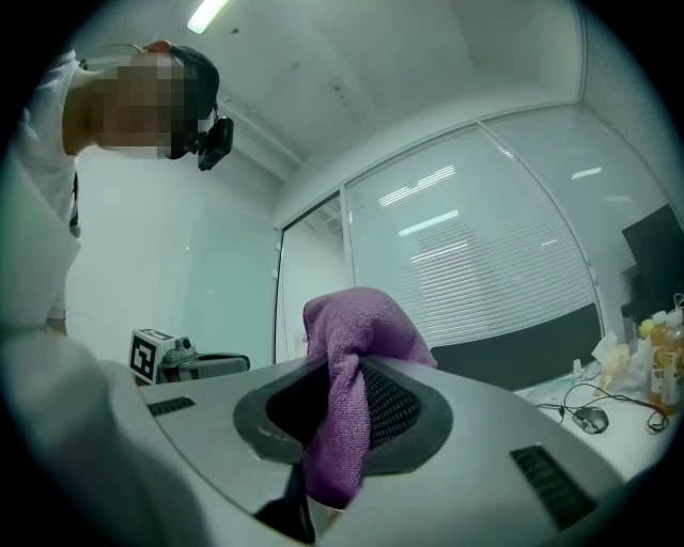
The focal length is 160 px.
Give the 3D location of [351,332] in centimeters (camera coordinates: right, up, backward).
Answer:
(0.5, -3.9, -10.2)

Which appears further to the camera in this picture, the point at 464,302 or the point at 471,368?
the point at 464,302

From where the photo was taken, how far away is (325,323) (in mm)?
115

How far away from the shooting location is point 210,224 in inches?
48.20

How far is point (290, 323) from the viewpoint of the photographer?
1759 millimetres

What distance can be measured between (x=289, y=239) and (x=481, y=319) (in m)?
1.957

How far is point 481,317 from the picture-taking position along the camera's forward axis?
55.5 centimetres

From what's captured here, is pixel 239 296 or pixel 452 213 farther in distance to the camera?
pixel 239 296

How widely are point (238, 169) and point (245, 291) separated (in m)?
1.608

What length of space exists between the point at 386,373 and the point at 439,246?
857mm

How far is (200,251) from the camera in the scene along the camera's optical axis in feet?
3.630

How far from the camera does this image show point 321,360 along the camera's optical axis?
0.310ft

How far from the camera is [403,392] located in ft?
0.201

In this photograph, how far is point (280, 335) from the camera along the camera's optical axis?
1.484 metres

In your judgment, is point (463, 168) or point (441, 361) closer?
point (441, 361)

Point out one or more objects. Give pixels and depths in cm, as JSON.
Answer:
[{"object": "cloth", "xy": [353, 353], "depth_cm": 9.6}]

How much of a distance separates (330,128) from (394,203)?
5.739ft

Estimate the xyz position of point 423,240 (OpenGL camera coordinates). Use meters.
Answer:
(0.440, 0.179, -0.823)
